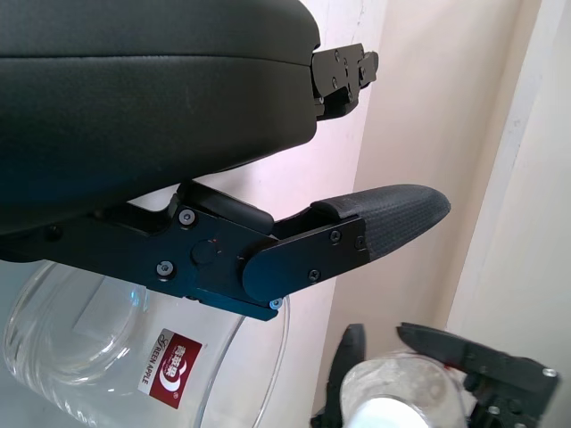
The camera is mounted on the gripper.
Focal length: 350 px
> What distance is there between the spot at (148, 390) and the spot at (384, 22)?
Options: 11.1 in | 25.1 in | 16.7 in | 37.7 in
25.1 in
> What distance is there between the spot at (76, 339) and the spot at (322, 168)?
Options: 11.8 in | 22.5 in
11.8 in
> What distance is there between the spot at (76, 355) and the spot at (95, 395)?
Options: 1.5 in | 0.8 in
0.8 in
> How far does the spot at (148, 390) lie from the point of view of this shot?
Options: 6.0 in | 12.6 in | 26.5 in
6.0 in
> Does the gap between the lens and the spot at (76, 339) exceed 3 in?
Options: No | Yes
Yes
